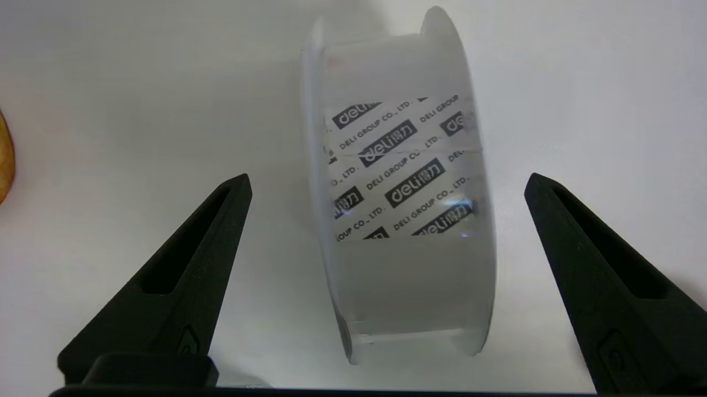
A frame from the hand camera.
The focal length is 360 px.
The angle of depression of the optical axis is 74°.
